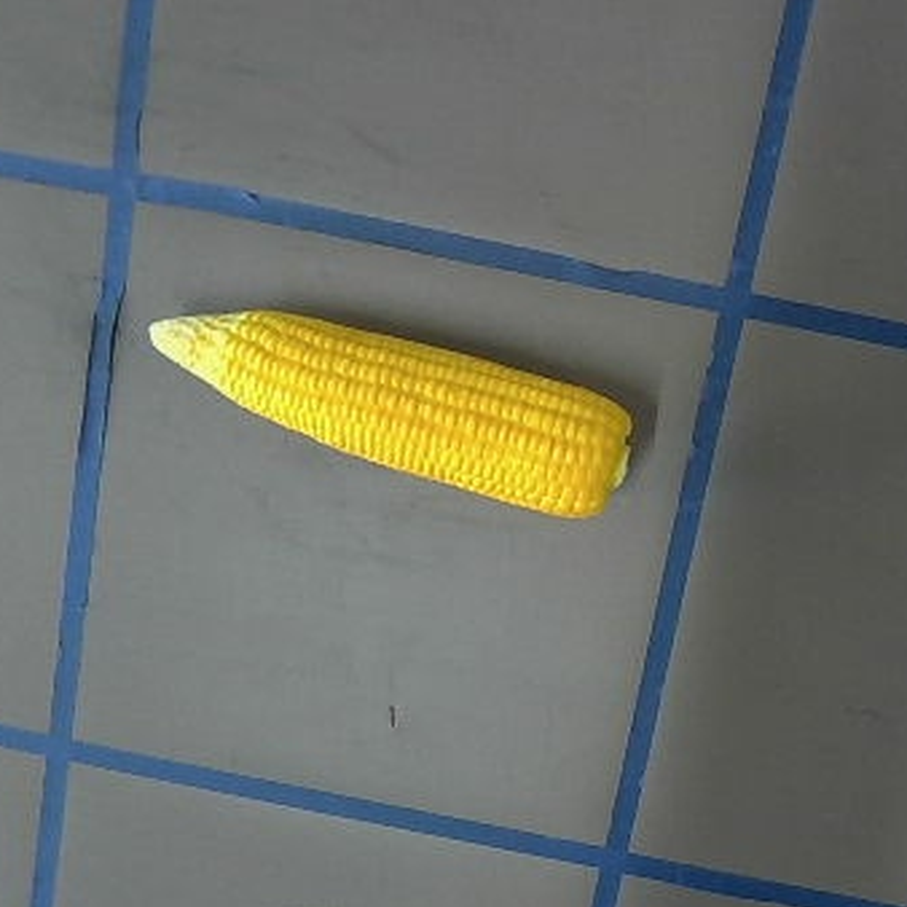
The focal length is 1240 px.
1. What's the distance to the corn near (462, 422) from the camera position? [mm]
443 millimeters or so.
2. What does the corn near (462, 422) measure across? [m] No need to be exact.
Probably around 0.05 meters.
